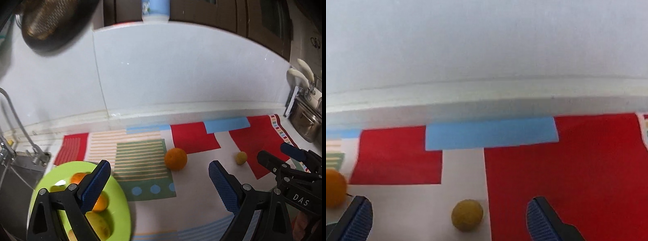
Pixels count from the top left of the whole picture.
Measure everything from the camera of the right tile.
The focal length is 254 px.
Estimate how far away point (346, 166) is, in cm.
28.5
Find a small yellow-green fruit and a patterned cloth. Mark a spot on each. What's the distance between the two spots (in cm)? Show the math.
Small yellow-green fruit: at (467, 215), depth ~ 20.1 cm
Patterned cloth: at (569, 175), depth ~ 23.8 cm
Offset across the image ~ 11.2 cm
Depth offset = 23.8 - 20.1 = 3.7 cm
Straight-line distance = sqrt(offset across the image**2 + depth offset**2) = sqrt(11.2**2 + 3.7**2) = 11.8 cm
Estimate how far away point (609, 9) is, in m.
0.23
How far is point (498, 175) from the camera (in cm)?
25.4
